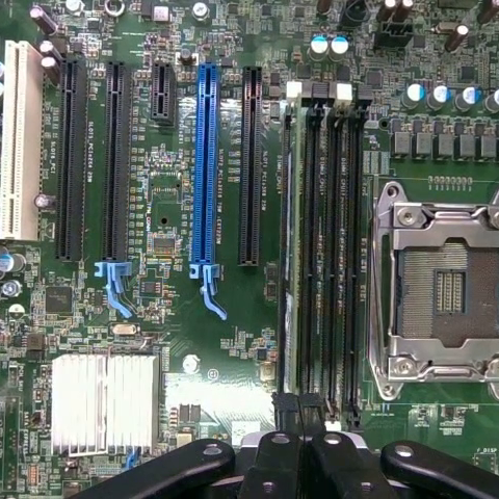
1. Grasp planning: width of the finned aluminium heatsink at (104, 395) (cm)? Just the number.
4.6
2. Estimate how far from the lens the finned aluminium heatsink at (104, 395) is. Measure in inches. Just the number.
7.2
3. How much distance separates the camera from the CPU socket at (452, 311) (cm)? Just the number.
19.6
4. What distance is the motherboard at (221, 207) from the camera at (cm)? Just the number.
19.5
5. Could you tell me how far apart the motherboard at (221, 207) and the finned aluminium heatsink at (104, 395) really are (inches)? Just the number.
4.0
